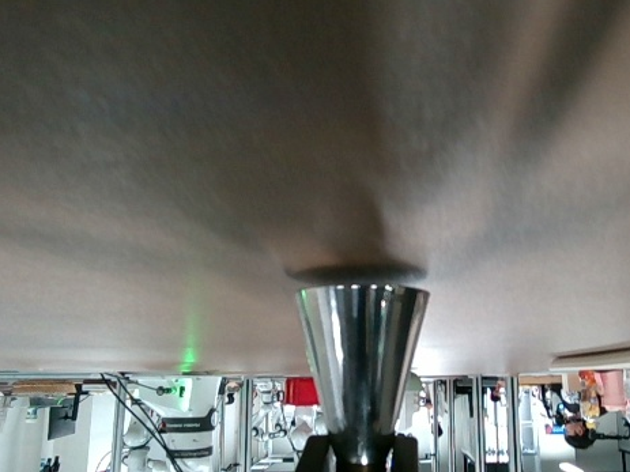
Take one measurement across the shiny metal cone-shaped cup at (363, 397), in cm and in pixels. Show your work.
Physical size ≈ 4.7 cm
Opposite edges: (363, 284), (363, 464)
Apparent size = 464 - 284 = 180 px
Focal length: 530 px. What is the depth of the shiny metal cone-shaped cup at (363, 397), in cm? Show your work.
Depth = focal length * physical size / apparent size = 530 * 4.7 / 180 = 13.8 cm
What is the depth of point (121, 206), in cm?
9.4
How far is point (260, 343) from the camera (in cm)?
40.1
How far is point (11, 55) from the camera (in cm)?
5.3
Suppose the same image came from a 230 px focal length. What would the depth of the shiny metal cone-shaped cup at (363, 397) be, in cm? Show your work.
Depth = focal length * physical size / apparent size = 230 * 4.7 / 180 = 6.0 cm
